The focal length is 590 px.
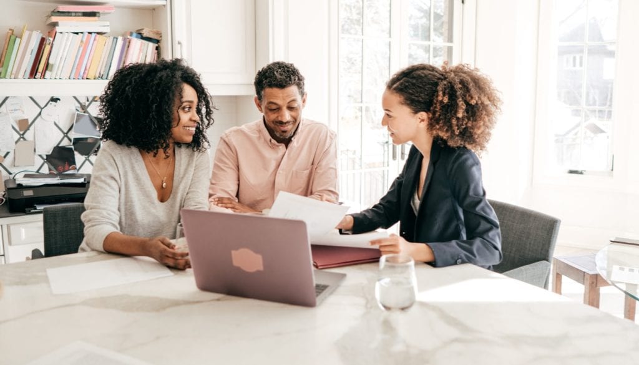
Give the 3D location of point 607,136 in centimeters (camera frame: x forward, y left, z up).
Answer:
(428, -211, 33)

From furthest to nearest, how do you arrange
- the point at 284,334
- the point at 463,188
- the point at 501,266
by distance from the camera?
the point at 501,266
the point at 463,188
the point at 284,334

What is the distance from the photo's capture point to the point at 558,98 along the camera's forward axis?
4.41m

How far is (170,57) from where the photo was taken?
10.0 feet

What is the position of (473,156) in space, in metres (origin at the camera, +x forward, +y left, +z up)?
(1.79, -0.47, 0.08)

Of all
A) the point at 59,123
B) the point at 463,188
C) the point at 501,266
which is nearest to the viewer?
the point at 463,188

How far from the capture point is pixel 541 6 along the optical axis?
14.1 feet

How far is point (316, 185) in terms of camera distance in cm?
257

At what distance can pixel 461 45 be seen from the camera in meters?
4.23

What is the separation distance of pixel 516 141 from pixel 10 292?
3.74 meters

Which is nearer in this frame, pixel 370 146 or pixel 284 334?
pixel 284 334

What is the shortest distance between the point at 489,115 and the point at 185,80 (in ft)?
3.51

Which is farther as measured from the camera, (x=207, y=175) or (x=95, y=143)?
(x=95, y=143)

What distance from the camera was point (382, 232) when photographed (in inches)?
73.1

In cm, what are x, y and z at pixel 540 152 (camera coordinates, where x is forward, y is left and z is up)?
(446, -168, 23)

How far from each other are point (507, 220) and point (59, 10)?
2.24 m

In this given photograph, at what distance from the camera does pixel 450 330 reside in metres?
1.09

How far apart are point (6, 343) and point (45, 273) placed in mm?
428

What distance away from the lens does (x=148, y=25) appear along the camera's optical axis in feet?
10.6

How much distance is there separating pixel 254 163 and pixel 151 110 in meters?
0.69

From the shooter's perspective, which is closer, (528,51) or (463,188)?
(463,188)

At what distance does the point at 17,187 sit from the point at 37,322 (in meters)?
1.83

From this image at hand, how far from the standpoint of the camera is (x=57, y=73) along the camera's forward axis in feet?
9.20
